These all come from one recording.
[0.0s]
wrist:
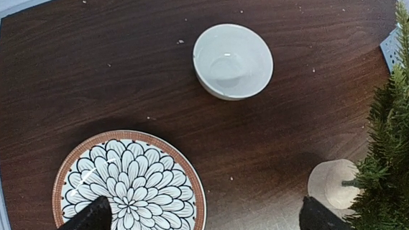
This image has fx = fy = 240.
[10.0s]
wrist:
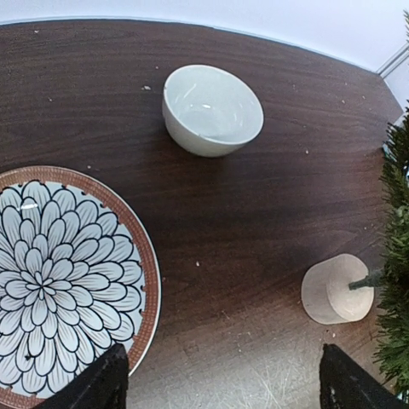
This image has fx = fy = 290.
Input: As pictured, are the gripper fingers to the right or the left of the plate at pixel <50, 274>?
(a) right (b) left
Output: a
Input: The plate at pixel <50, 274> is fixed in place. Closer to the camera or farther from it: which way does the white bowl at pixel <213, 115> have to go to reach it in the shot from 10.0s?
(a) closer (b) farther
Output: a
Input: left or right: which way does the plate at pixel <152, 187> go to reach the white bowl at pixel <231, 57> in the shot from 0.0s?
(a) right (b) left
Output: a
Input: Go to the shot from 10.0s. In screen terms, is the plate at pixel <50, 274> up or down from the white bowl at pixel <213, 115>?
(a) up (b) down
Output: b
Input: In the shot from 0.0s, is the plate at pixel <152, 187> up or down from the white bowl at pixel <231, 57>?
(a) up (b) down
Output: b
